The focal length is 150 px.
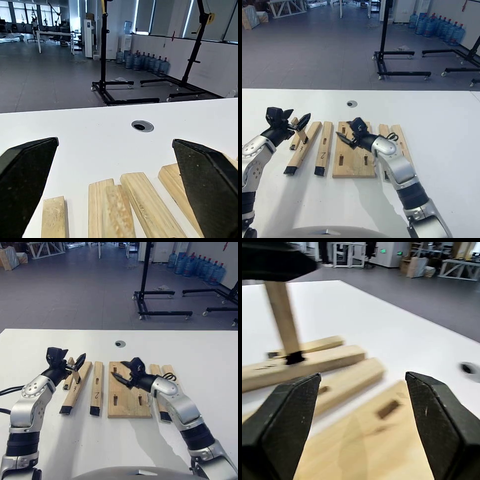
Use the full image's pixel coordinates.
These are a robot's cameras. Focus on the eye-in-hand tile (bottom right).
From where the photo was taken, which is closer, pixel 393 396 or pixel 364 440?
pixel 364 440

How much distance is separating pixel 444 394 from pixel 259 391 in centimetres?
22.4

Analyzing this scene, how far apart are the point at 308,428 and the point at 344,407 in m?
0.116

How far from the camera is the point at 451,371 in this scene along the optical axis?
283mm

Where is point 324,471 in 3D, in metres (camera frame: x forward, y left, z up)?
(0.117, 0.030, -0.089)

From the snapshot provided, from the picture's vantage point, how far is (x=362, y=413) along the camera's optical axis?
16.3 cm

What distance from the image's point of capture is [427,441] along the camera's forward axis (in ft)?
0.233

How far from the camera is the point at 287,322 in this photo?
191mm

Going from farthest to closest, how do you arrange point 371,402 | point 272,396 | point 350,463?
point 371,402 > point 350,463 > point 272,396

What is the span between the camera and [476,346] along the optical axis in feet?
1.207

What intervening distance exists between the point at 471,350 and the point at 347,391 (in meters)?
0.320

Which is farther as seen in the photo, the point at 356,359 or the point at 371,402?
the point at 356,359

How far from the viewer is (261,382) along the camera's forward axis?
0.205 m

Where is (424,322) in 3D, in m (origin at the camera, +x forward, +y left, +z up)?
(0.452, -0.188, 0.114)

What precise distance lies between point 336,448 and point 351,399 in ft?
0.264

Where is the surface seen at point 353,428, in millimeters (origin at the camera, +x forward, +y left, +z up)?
(149, 8, -68)

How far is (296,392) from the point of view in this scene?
0.072m

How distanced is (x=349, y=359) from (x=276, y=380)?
116 millimetres

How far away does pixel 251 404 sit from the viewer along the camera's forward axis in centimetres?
18.5

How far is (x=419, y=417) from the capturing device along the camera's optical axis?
0.263 ft

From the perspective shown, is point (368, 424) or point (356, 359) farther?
point (356, 359)

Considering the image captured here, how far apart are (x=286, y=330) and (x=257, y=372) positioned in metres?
0.071

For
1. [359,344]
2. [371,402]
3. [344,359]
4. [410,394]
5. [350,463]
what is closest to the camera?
[410,394]
